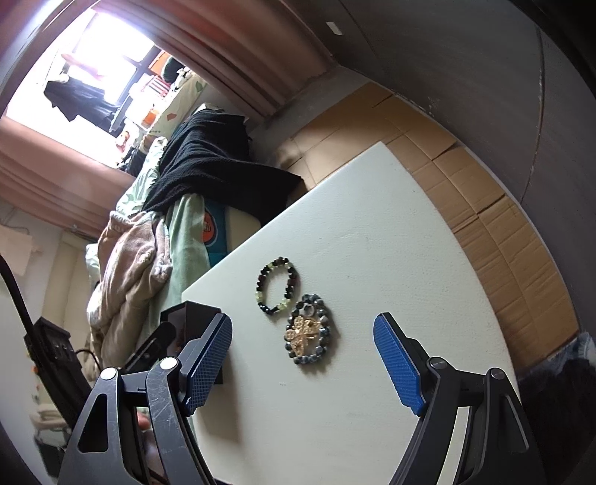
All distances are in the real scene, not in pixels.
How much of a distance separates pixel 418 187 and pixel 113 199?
7.141ft

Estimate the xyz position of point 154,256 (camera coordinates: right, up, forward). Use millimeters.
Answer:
(-388, 1, 517)

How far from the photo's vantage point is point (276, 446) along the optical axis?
0.19 metres

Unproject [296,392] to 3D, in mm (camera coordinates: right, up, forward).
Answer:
(-5, -140, 208)

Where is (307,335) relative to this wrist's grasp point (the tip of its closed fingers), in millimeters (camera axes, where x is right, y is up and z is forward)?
(4, -41, 90)

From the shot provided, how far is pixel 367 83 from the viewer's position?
93.4 centimetres

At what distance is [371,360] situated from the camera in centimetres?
17.6

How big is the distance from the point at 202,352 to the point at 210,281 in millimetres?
305

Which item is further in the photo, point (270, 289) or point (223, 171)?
point (223, 171)

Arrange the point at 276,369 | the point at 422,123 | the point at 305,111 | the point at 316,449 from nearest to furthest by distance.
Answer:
1. the point at 316,449
2. the point at 276,369
3. the point at 422,123
4. the point at 305,111

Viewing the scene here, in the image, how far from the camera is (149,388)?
0.176 ft

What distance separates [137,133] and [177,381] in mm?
2476

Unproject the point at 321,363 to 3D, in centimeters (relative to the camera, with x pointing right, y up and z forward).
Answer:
(1.9, -10.2, 20.4)

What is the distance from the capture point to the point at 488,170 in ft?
1.63

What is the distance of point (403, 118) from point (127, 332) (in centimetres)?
123.7

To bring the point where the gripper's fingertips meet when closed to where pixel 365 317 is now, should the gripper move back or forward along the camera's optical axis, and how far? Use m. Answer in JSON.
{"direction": "forward", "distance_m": 0.063}

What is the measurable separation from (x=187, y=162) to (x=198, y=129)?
1.089ft

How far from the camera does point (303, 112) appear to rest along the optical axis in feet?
3.87

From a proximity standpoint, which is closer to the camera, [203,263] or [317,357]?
[317,357]

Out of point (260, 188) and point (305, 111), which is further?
point (305, 111)

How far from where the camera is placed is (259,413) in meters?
0.22

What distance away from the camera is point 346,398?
0.18 metres

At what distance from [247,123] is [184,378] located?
63.02 inches

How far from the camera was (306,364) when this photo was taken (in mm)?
214

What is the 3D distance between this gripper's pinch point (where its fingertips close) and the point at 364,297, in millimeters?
89

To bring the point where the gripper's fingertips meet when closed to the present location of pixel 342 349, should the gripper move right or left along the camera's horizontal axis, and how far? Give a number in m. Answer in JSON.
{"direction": "right", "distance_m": 0.037}

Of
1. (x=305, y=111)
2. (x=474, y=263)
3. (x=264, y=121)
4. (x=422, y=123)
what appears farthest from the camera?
(x=264, y=121)
